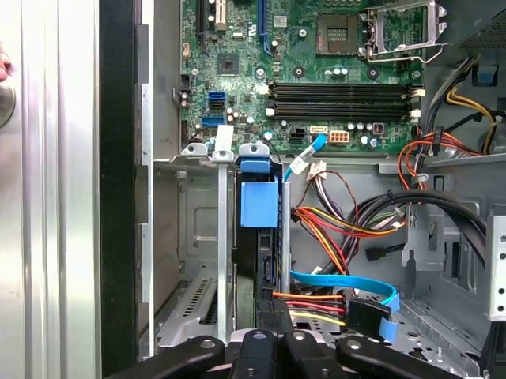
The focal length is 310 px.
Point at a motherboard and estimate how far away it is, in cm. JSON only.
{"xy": [277, 69], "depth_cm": 31.8}
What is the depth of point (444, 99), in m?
0.302
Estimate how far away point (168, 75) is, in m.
0.288
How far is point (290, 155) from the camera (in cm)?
33.2
